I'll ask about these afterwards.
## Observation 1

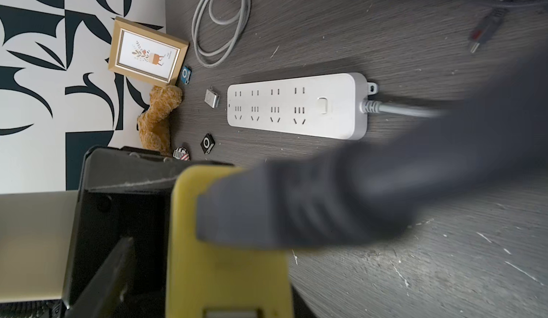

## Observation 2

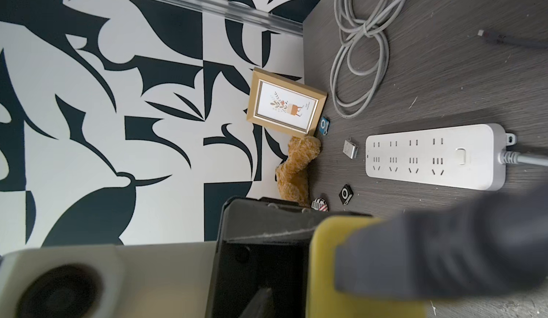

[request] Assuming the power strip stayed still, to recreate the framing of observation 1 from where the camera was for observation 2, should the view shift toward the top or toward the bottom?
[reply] toward the bottom
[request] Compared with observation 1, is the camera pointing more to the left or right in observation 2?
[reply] left
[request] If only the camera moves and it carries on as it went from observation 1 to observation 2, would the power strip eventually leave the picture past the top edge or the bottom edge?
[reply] the bottom edge
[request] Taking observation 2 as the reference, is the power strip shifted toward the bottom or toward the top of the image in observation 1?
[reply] toward the top
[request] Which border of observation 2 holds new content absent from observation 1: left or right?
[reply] left
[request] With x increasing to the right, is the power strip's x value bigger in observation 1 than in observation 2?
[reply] no
